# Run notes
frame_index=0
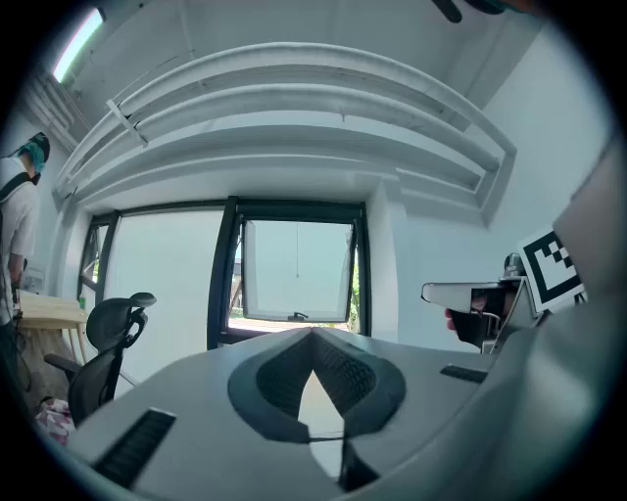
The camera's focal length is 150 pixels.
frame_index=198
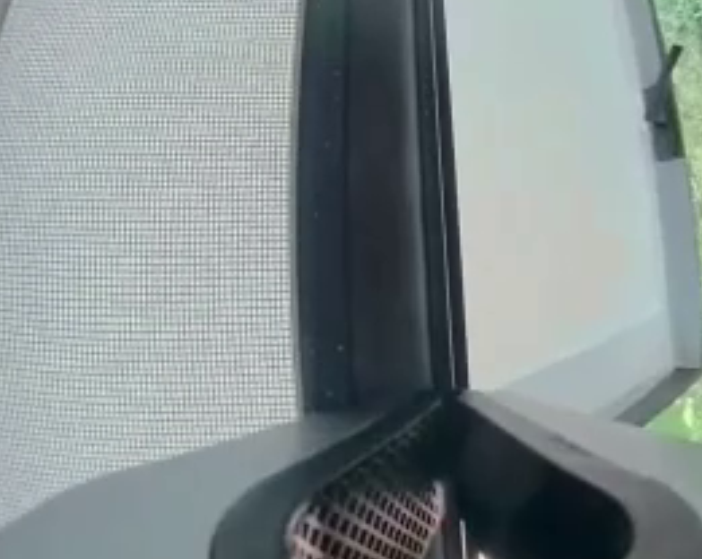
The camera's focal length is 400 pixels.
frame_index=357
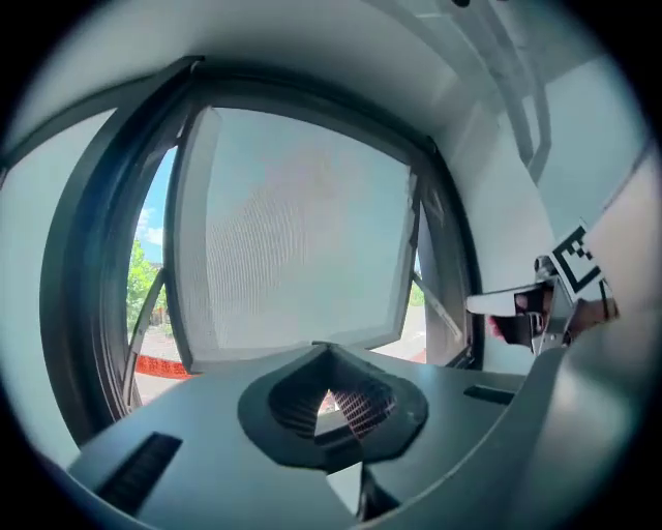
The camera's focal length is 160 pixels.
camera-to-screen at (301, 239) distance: 17.0 inches
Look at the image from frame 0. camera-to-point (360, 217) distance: 38.9 inches
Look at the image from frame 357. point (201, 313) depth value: 13.2 inches
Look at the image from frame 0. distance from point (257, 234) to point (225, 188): 15.3 inches
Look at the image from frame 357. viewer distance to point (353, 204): 19.2 inches
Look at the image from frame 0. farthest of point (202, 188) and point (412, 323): Point (202, 188)
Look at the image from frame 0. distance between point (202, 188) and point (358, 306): 51.6 inches
